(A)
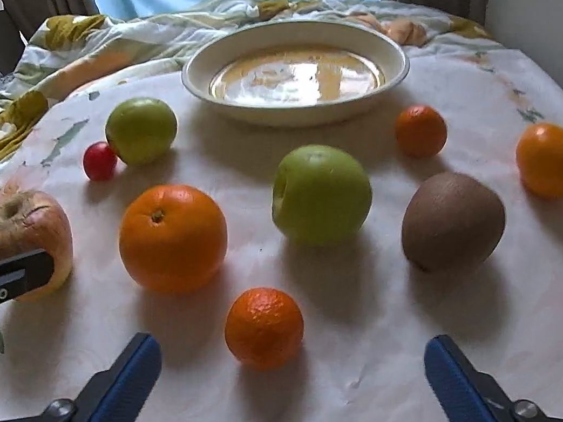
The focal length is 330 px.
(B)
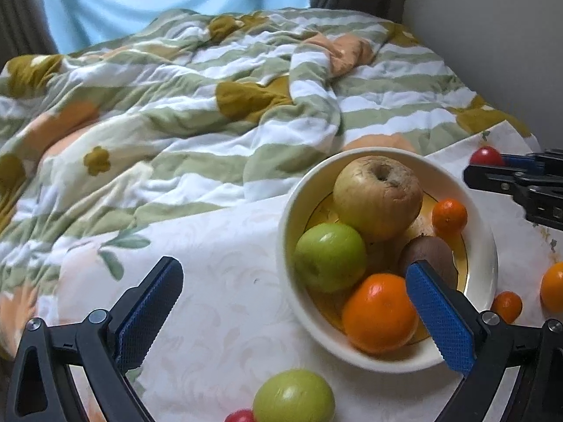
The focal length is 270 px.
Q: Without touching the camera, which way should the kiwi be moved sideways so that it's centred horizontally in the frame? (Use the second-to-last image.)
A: left
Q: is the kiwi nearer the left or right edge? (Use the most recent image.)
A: right
